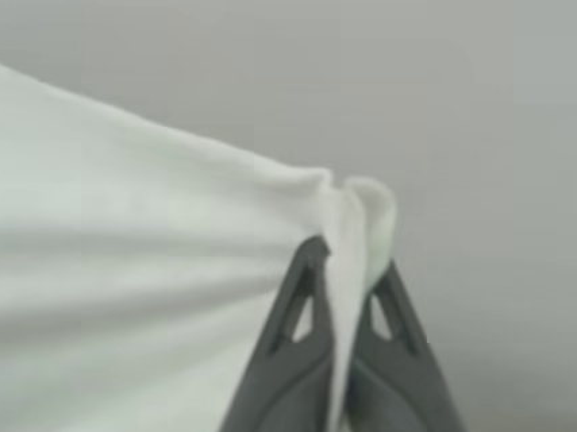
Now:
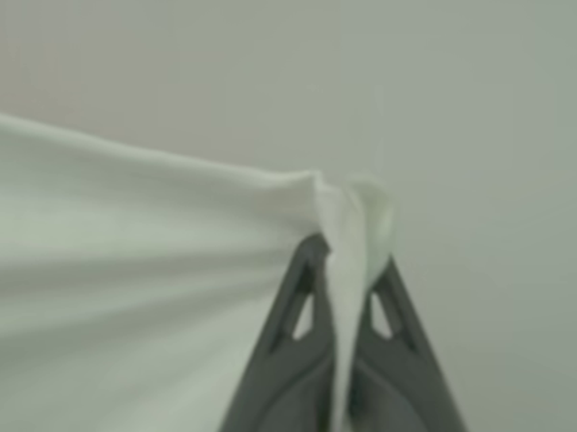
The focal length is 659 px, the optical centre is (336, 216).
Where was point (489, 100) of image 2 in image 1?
out of view
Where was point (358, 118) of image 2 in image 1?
out of view
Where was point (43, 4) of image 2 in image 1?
out of view
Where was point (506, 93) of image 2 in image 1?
out of view
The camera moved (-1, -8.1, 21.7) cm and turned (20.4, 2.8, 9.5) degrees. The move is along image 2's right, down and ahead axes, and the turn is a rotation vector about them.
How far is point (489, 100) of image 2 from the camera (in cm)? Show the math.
In image 1: out of view, so can't triangulate
Depth ≈ 27.0 cm
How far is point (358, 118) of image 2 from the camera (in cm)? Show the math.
In image 1: out of view, so can't triangulate
Depth ≈ 26.9 cm
